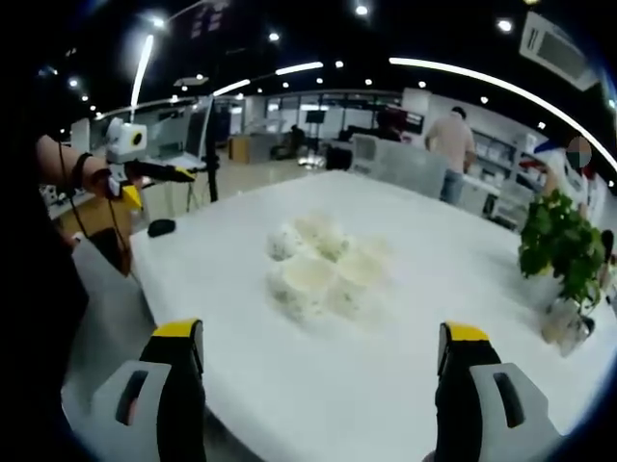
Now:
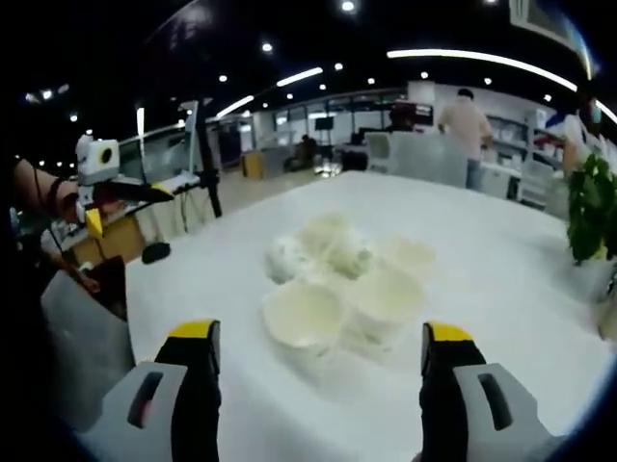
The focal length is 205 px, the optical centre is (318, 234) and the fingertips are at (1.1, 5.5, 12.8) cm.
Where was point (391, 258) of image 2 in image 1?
[366, 249]
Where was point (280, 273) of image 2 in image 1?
[280, 253]
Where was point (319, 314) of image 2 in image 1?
[317, 277]
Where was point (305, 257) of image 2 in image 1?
[300, 242]
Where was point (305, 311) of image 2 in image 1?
[308, 275]
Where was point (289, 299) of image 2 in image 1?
[295, 267]
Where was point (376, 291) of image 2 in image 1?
[353, 266]
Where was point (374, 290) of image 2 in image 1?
[352, 266]
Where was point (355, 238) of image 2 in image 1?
[339, 231]
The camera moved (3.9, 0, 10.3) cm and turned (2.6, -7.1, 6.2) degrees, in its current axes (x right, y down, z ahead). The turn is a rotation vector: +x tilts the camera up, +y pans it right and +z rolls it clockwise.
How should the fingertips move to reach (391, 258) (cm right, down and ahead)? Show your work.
Same point in image 1: (366, 249)
Lens distortion: small
Corrected for the turn = (366, 249) rotated by (-2.6, 7.1, -6.2) degrees = (396, 252)
Shift in y = 252 − 258 = -6 px, too small to triangulate
Estimated depth ≈ 24.4 cm
Right of the camera ≈ 9.2 cm
Down from the camera ≈ 3.0 cm
From the fingertips = (right, down, depth) − fingertips = (9.2, 3.0, 24.4) − (1.1, 5.5, 12.8) = (8.1, -2.5, 11.6) cm
Between the fingers? no
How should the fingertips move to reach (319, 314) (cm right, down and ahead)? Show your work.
Same point in image 1: (317, 277)
Lens distortion: small
Corrected for the turn = (317, 277) rotated by (-2.6, 7.1, -6.2) degrees = (348, 286)
Shift in x = 348 − 319 = 29 px
Pixels from centre = 348 − 318 = 30 px
Depth = (focal length × move right − pixels from centre × move ahead) / shift = (205 × 3.9 − 30 × 10.3) / 29 = (799.5 − 309) / 29 = 490.5 / 29 = 16.9 cm
Right of the camera ≈ 0.1 cm
Down from the camera ≈ 7.0 cm
From the fingertips = (right, down, depth) − fingertips = (0.1, 7.0, 16.9) − (1.1, 5.5, 12.8) = (-1.0, 1.5, 4.1) cm
Between the fingers? no
